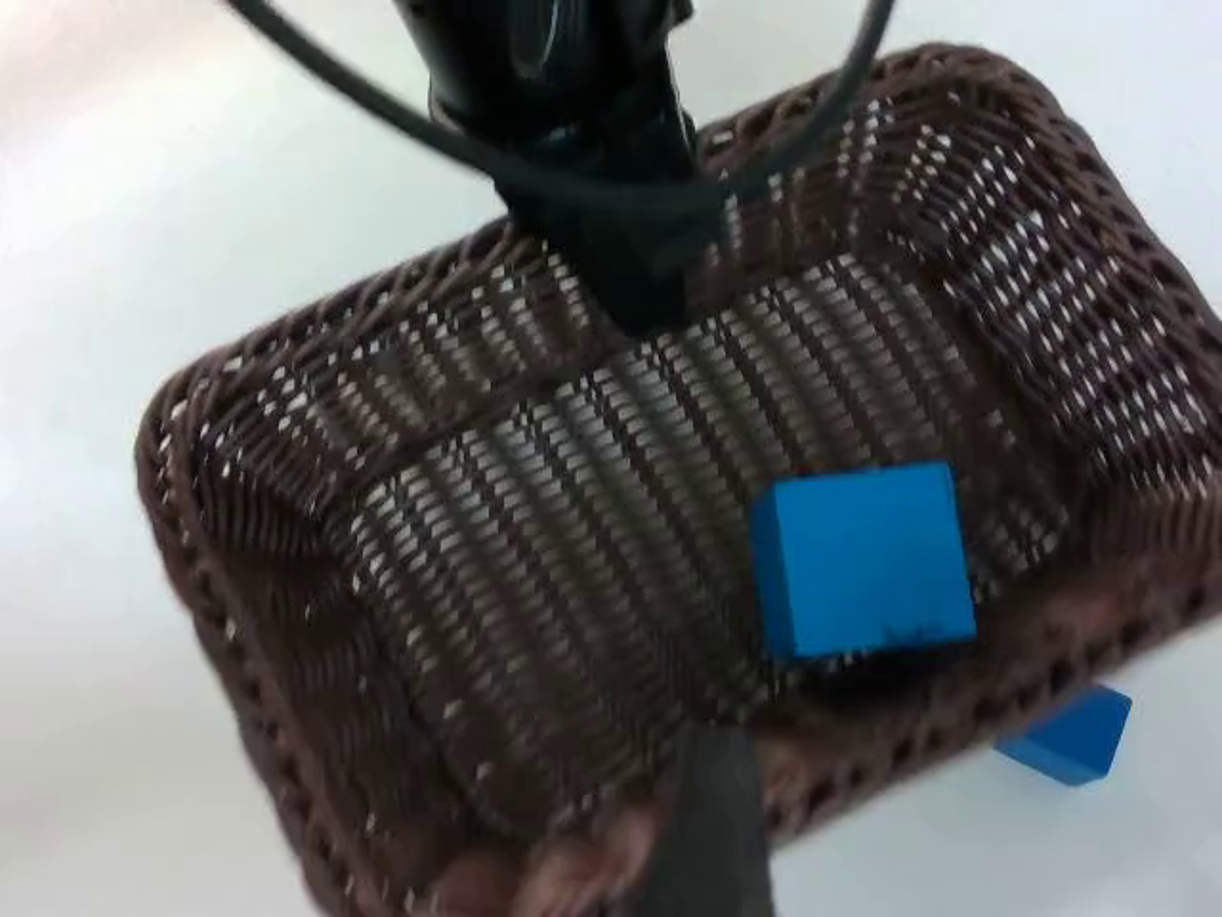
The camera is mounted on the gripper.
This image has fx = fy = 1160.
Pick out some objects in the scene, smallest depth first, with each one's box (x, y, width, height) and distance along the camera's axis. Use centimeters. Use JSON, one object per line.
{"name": "blue cube", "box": [750, 462, 226, 197], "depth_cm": 35.5}
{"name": "blue cube", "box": [997, 686, 135, 101], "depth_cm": 37.9}
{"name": "brown wicker basket", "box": [137, 46, 1085, 871], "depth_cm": 41.7}

